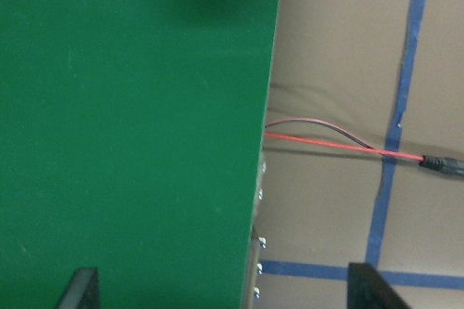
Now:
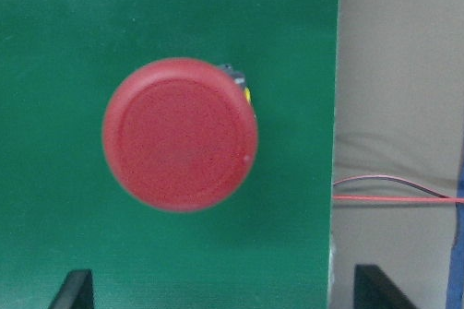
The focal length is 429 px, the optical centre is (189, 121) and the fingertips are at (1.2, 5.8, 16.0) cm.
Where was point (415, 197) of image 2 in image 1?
[344, 144]
